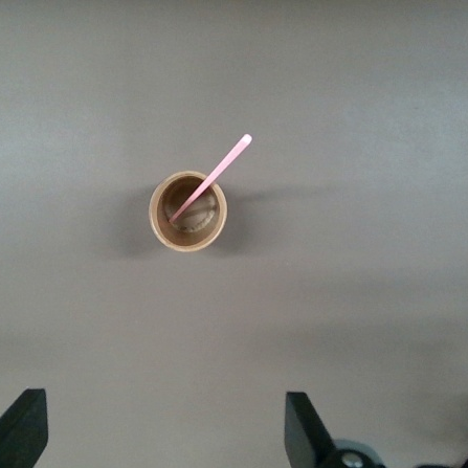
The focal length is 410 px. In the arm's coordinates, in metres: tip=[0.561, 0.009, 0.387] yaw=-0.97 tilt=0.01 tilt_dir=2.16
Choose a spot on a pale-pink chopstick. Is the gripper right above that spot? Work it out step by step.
Pale-pink chopstick: pixel (246, 140)
Where the gripper would land: (188, 263)
Error right in the image ≈ 0.054 m
Error up in the image ≈ 0.132 m
Image right, in the arm's axes = (cos(yaw), sin(yaw)) = (cos(-0.97), sin(-0.97)) = (0.565, -0.825)
Image up, in the arm's axes = (-sin(yaw), cos(yaw)) = (0.825, 0.565)
Move = error right · image right + error up · image up = 0.054 · (0.565, -0.825) + 0.132 · (0.825, 0.565) = (0.139, 0.030) m
New position = tip + move = (0.561, 0.009) + (0.139, 0.030) = (0.700, 0.039) m
Distance to move = √(0.139² + 0.030²) = 0.142 m
Lined up (within 0.02 m)? 0.142 ≥ 0.02, so no
